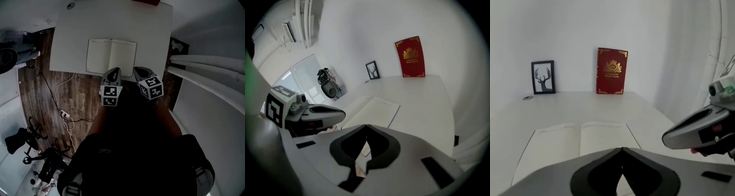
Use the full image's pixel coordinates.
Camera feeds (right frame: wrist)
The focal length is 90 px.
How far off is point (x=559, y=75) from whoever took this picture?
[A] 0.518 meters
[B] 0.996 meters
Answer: [A]
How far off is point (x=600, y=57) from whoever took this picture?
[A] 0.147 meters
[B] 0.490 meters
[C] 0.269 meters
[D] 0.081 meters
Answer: [B]
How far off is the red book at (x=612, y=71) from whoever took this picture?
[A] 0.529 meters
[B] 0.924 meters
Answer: [A]
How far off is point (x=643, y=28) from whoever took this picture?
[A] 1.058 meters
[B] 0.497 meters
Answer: [B]
